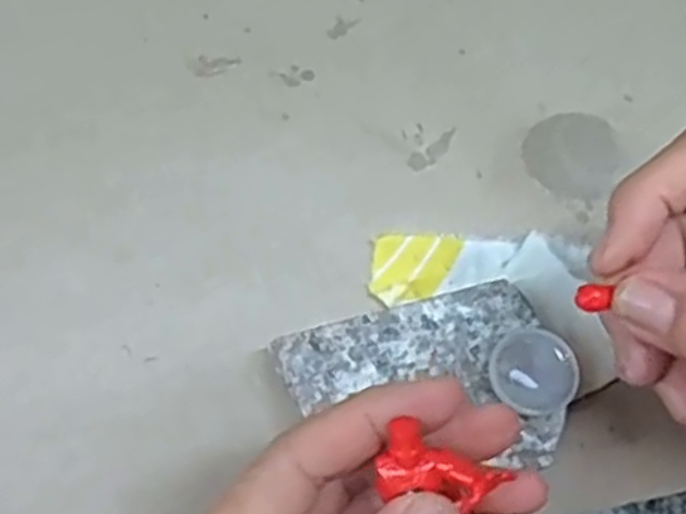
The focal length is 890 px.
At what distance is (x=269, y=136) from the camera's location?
1.045ft

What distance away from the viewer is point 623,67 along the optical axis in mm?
336

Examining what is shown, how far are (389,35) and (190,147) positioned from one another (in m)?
0.087

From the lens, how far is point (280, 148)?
31.7 cm

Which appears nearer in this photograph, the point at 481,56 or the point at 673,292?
the point at 673,292

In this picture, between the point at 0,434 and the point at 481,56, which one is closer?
the point at 0,434

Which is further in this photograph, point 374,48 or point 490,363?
point 374,48

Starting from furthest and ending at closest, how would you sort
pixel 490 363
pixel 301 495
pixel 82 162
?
pixel 82 162
pixel 490 363
pixel 301 495

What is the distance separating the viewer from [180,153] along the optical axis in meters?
0.313

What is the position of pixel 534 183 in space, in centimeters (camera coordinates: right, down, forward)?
(6.8, -2.7, 32.3)

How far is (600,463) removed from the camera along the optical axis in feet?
0.987

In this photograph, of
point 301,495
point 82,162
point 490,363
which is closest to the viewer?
point 301,495

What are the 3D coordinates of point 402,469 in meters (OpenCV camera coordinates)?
(0.014, 0.052, 0.217)

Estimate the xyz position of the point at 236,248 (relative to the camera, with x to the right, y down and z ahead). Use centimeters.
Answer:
(-3.7, -0.3, 30.5)

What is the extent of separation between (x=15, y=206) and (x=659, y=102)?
236 millimetres

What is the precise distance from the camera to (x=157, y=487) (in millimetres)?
282

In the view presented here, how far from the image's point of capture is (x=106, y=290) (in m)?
0.298

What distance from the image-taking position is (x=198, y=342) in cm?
29.5

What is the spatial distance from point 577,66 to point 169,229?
0.534ft

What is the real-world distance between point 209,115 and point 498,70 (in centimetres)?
10.8

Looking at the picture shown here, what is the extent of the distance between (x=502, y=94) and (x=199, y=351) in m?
0.145

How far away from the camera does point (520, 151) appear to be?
32.5 centimetres

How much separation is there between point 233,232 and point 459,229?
0.080m
